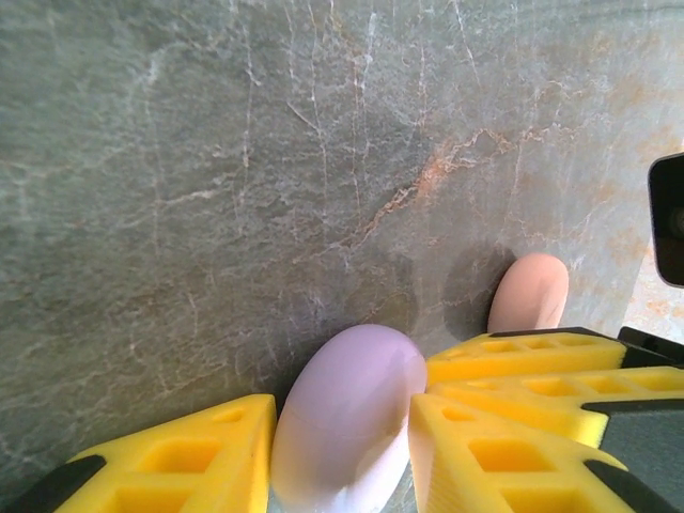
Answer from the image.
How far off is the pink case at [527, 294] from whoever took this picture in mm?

Around 164 mm.

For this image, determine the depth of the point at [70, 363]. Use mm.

Approximately 62 mm.

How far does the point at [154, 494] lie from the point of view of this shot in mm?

56 mm, roughly.

